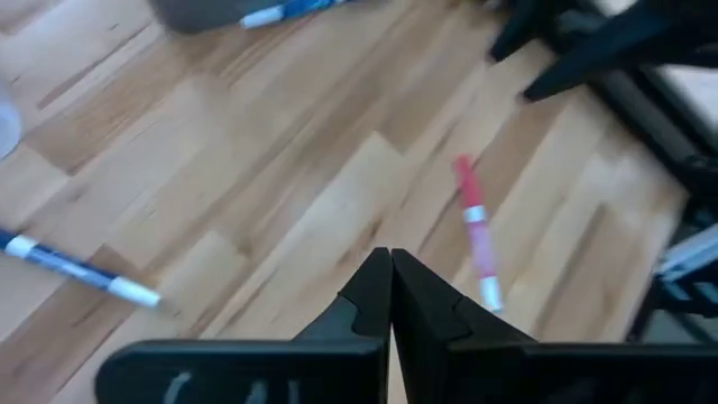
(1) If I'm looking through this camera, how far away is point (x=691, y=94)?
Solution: approximately 15.5 inches
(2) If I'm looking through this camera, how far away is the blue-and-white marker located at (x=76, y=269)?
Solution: approximately 8.8 inches
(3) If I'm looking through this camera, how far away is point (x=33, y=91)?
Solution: approximately 9.3 inches
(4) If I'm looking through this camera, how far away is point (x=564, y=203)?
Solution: approximately 13.8 inches
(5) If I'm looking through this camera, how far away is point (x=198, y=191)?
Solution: approximately 10.1 inches
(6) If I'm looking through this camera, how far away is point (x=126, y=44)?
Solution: approximately 10.1 inches
